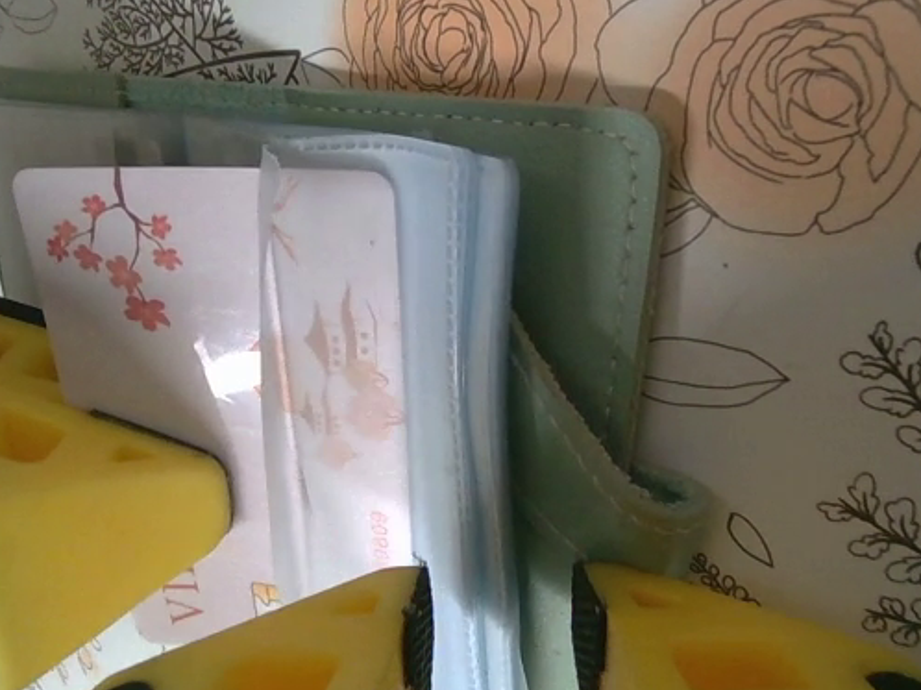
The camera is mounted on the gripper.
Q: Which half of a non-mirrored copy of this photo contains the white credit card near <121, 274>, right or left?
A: left
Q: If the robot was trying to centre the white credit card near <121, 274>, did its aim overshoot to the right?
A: yes
